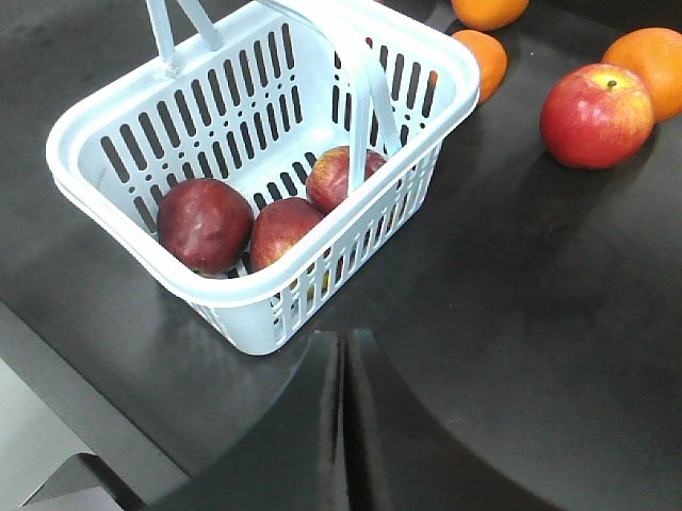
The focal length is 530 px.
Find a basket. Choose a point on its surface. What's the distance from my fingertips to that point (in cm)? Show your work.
Where the fingertips would meet: pixel (342, 374), depth ≈ 12.0 cm
Basket: pixel (256, 291), depth ≈ 28.2 cm
Ahead = object depth - fingertip depth = 28.2 - 12.0 = 16.2 cm
Right of the fingertips ≈ -4.5 cm
Down from the fingertips ≈ -0.4 cm
Distance = sqrt(ahead^2 + right^2 + down^2) = sqrt(16.2^2 + (-4.5)^2 + (-0.4)^2) = 16.8 cm
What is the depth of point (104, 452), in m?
0.344
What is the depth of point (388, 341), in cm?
41.2
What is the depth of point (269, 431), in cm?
7.8
